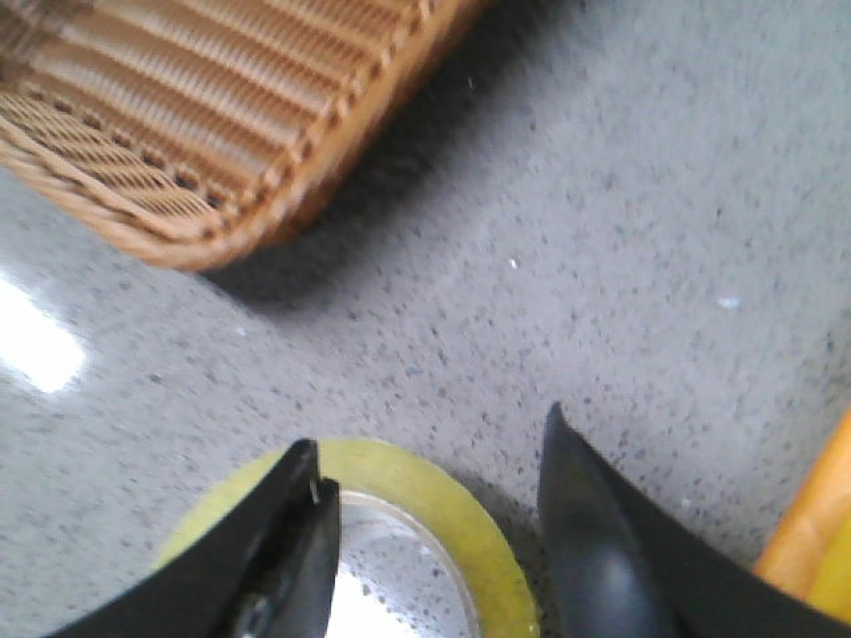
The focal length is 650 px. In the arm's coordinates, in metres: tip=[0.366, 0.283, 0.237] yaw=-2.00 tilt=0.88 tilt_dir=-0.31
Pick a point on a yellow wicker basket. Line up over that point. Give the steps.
Yellow wicker basket: at (193, 126)
Where the gripper would land: (474, 545)
Offset right in the picture ≈ -0.118 m
Offset up in the picture ≈ 0.185 m
Picture right, in the arm's axes = (cos(yaw), sin(yaw)) = (cos(-2.00), sin(-2.00)) = (-0.416, -0.909)
Picture up, in the arm's axes = (-sin(yaw), cos(yaw)) = (0.909, -0.416)
Move = offset right × picture right + offset up × picture up = -0.118 × (-0.416, -0.909) + 0.185 × (0.909, -0.416) = (0.217, 0.030) m
New position = tip + move = (0.366, 0.283) + (0.217, 0.030) = (0.583, 0.313) m
Distance to move = √(0.217² + 0.030²) = 0.219 m
Lined up before the move (within 0.02 m)? 0.219 ≥ 0.02, so no
